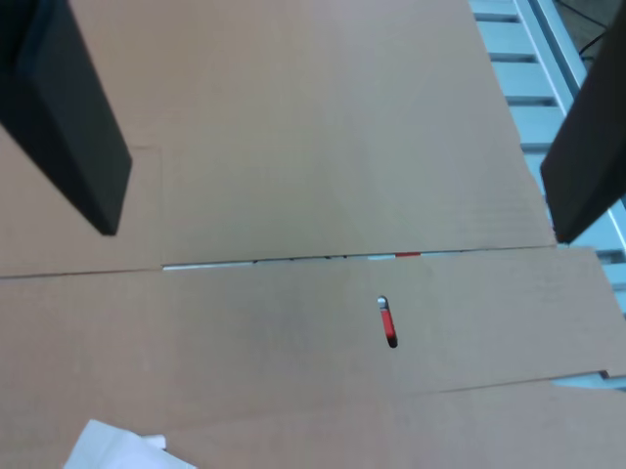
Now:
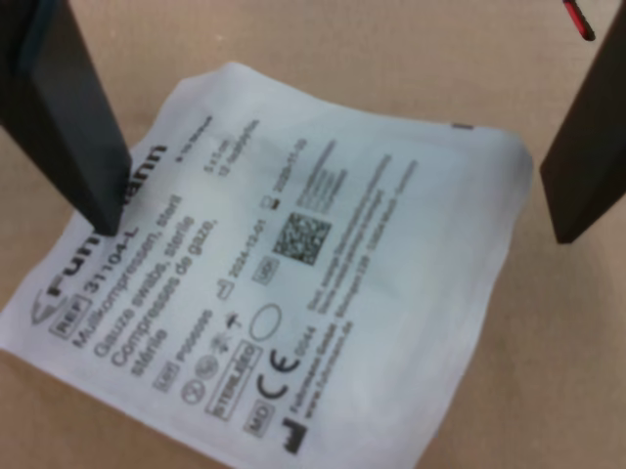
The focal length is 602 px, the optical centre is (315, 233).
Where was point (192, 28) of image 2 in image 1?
[131, 360]
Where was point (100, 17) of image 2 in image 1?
[72, 355]
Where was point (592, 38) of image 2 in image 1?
[395, 345]
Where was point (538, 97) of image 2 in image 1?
[348, 401]
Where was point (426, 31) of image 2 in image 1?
[284, 349]
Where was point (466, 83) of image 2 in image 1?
[303, 392]
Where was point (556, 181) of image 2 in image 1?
out of view
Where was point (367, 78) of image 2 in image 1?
[239, 393]
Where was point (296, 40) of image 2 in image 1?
[198, 364]
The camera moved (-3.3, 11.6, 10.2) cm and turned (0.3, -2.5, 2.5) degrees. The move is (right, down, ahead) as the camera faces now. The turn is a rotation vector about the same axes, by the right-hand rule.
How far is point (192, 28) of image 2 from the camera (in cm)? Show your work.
Same point in image 1: (131, 360)
Lens distortion: small
With the camera's turn undone = (131, 360) rotated by (-0.3, 2.5, -2.5) degrees = (165, 369)
Disparity in y = 369 - 28 = 341 px
Pixels from centre = 369 - 233 = 136 px
Depth = (focal length * move down - pixels from centre * move ahead) / disparity = (602 * 11.6 - 136 * 10.2) / 341 = (6983.2 - 1387.2) / 341 = 5596 / 341 = 16.4 cm
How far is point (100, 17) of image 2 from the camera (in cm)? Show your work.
Same point in image 1: (72, 355)
Lens distortion: small
With the camera's turn undone = (72, 355) rotated by (-0.3, 2.5, -2.5) degrees = (107, 366)
Disparity in y = 366 - 17 = 349 px
Pixels from centre = 366 - 233 = 133 px
Depth = (focal length * move down - pixels from centre * move ahead) / disparity = (602 * 11.6 - 133 * 10.2) / 349 = (6983.2 - 1356.6) / 349 = 5626.6 / 349 = 16.1 cm
